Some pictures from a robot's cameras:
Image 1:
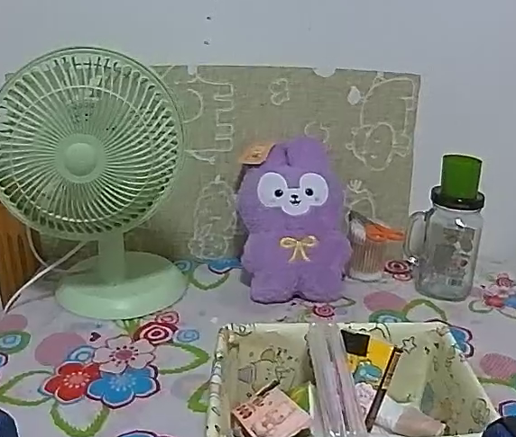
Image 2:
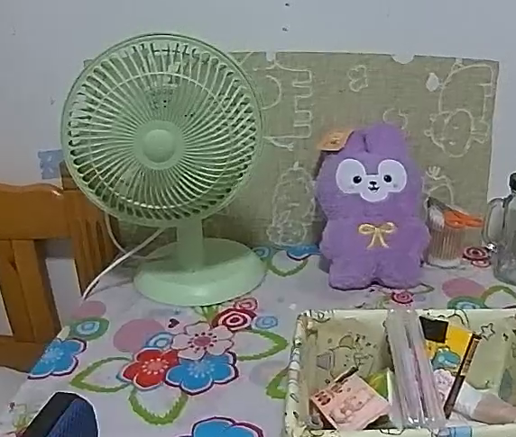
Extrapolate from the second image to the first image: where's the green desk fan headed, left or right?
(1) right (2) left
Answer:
2
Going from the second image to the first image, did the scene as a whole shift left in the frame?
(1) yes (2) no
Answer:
1
